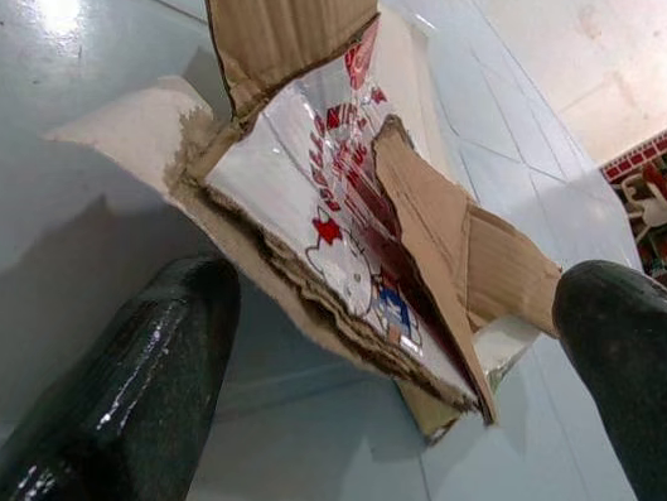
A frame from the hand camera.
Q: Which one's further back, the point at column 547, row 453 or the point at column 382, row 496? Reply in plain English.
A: From the camera's viewpoint, the farther of the point at column 547, row 453 and the point at column 382, row 496 is the point at column 547, row 453.
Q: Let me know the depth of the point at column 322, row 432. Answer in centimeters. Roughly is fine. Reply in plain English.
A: Measured from the camera, the point at column 322, row 432 is 11 cm away.
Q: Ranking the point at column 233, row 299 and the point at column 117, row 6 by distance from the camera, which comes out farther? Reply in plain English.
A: Of the point at column 233, row 299 and the point at column 117, row 6, the one with the larger depth is the point at column 117, row 6.
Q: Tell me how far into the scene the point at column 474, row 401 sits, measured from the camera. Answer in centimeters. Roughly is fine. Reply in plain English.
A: The camera sees the point at column 474, row 401 at a depth of 12 cm.
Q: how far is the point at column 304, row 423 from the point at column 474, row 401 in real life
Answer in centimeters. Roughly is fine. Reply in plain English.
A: The straight-line distance between the point at column 474, row 401 and the point at column 304, row 423 is 4 cm.
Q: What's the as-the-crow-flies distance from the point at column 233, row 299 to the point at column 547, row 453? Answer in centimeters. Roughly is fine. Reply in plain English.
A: In the real scene, the point at column 233, row 299 and the point at column 547, row 453 are separated by 13 cm, point to point.
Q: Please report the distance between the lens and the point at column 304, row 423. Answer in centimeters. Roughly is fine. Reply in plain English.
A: The point at column 304, row 423 appears at a camera distance of 10 cm.
